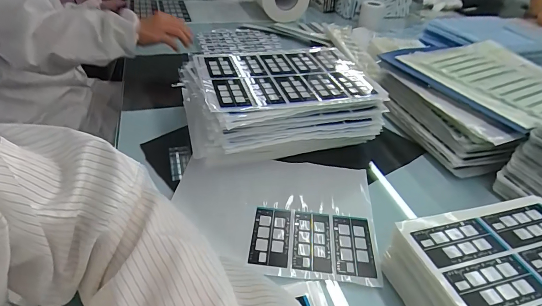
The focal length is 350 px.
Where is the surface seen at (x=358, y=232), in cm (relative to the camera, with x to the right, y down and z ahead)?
(11.2, 10.2, 44.4)

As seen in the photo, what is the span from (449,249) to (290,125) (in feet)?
0.856

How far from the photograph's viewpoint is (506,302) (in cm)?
31.0

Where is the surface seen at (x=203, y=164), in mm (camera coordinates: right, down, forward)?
(-101, 17, 518)

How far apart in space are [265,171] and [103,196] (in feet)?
1.019

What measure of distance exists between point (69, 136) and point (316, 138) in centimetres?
34.9

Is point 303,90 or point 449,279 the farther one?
point 303,90

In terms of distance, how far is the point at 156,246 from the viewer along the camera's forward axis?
9.70 inches

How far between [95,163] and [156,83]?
1.937 ft

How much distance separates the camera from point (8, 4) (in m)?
0.697

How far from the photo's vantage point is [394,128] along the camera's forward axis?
0.621m

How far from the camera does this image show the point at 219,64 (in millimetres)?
587

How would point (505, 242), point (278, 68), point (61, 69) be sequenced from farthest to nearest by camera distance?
point (61, 69) > point (278, 68) > point (505, 242)

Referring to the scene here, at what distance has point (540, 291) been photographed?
1.052ft

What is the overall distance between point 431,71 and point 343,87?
0.182 meters

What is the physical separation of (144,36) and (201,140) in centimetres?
46.8

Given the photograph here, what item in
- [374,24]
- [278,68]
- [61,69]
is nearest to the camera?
[278,68]

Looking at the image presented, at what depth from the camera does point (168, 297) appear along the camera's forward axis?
0.230 meters

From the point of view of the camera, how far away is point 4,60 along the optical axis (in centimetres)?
75.8

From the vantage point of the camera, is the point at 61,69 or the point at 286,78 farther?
the point at 61,69

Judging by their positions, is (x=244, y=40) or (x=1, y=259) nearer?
(x=1, y=259)

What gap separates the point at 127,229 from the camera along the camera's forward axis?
10.17 inches

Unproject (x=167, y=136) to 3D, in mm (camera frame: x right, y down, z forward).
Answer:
(-177, -28, 591)
